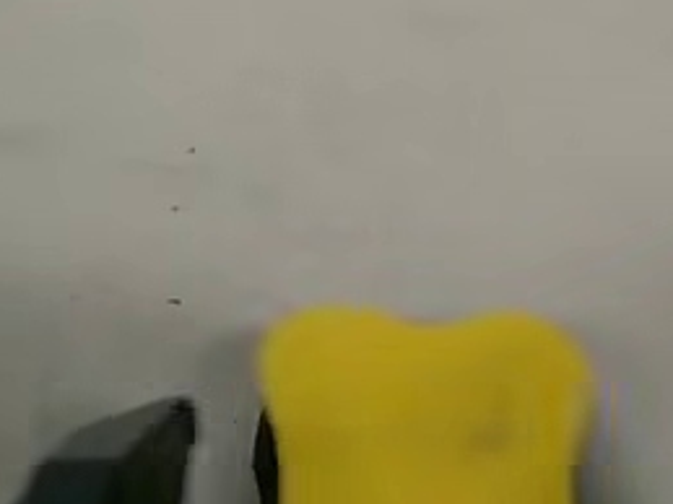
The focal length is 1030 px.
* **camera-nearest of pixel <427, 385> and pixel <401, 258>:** pixel <427, 385>
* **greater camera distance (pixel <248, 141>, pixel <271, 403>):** pixel <248, 141>
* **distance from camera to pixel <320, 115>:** 152 millimeters
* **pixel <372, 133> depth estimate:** 151 millimeters
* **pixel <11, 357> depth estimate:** 130 millimeters
